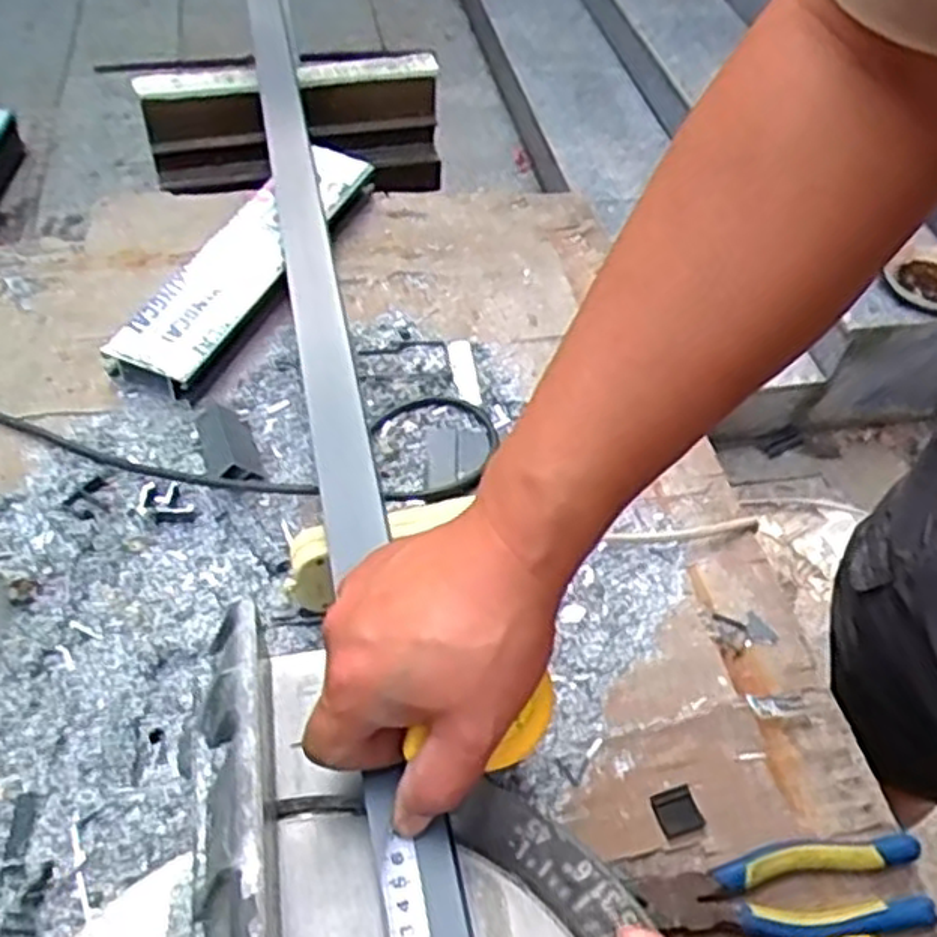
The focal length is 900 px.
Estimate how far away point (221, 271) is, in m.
0.804
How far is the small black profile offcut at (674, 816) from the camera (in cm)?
53.3
